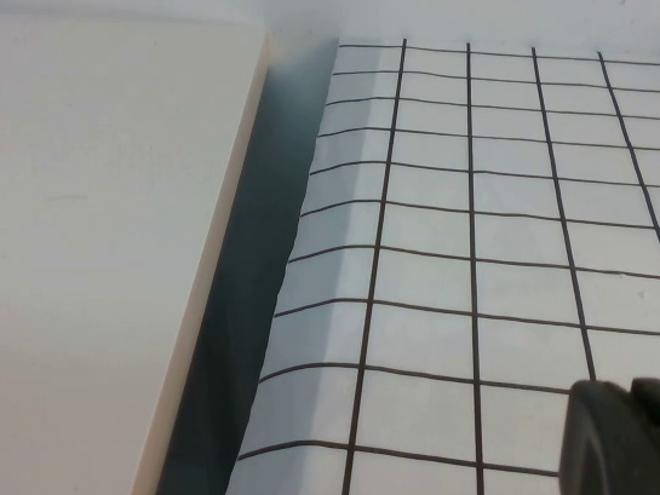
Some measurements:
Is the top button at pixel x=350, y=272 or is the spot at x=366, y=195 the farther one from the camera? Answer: I don't see the top button anywhere in the frame.
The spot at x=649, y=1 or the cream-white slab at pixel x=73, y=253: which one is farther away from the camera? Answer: It's the spot at x=649, y=1.
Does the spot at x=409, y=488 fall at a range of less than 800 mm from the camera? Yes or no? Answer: Yes.
